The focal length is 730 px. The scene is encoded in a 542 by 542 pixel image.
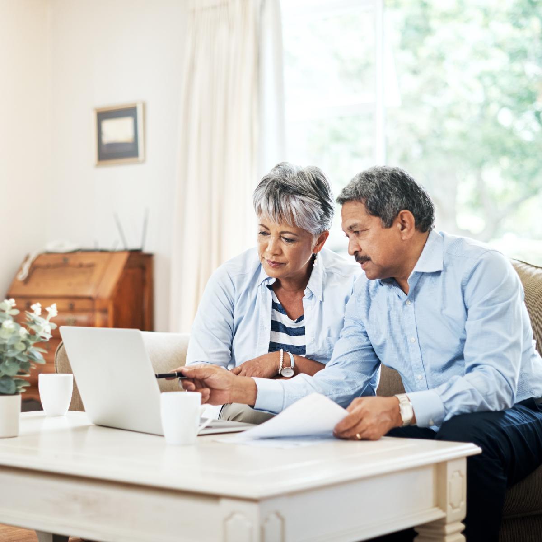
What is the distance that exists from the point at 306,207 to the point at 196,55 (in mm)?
2304

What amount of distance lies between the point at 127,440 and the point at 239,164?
8.70 feet

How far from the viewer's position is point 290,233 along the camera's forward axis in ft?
6.52

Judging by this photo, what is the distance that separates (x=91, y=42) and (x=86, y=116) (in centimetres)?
45

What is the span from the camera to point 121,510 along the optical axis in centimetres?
108

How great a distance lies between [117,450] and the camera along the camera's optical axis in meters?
1.22

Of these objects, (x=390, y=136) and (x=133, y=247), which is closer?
(x=133, y=247)

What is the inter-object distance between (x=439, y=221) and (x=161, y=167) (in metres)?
2.29

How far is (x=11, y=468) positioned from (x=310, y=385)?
0.71 metres

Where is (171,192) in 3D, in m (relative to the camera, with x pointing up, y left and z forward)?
(0.45, 0.57, 4.21)

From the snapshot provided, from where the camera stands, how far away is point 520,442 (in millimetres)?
1538

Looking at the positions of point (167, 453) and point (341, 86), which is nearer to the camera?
point (167, 453)

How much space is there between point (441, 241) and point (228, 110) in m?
2.36

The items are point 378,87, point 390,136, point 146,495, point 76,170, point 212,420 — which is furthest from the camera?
point 390,136

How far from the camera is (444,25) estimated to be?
5.21m

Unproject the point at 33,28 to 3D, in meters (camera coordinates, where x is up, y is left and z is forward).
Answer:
(1.50, 1.47, 4.53)

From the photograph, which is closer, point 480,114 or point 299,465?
point 299,465

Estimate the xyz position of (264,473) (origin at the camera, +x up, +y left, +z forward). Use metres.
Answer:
(-0.28, 0.01, 1.03)

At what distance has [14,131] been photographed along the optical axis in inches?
172

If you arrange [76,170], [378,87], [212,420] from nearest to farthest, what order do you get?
[212,420]
[378,87]
[76,170]

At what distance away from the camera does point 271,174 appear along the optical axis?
205cm

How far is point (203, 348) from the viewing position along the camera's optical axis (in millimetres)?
2018

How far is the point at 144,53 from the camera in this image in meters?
4.29
